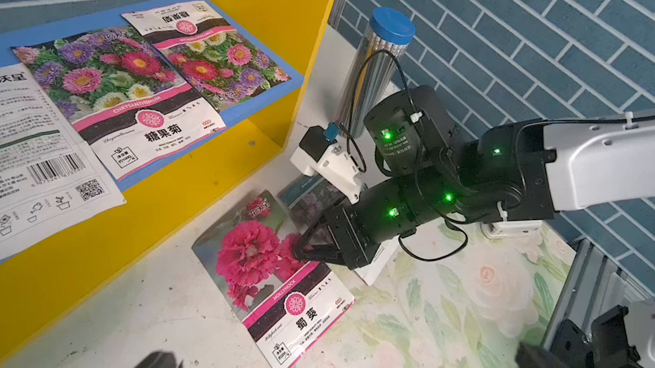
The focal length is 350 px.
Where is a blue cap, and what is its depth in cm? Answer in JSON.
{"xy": [393, 27], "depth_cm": 50.3}
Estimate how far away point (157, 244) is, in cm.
40.3
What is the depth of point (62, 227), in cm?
25.2
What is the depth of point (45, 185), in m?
0.26
